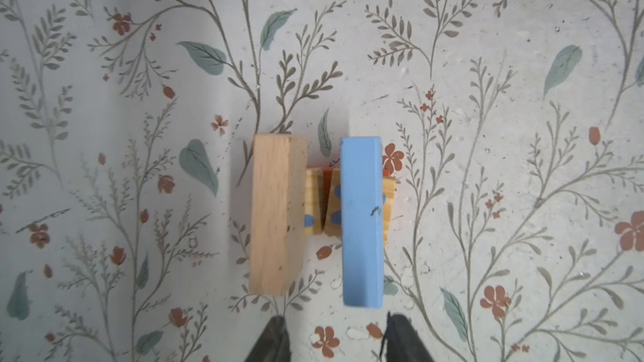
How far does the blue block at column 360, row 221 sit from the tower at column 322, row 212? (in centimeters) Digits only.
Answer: 3.9
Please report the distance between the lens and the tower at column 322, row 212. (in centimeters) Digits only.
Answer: 15.3
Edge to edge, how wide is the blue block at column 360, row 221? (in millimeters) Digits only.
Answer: 16
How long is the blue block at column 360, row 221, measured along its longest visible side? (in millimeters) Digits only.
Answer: 60
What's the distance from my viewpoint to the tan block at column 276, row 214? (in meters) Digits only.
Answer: 0.122
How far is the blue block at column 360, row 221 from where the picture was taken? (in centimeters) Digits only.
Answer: 11.7
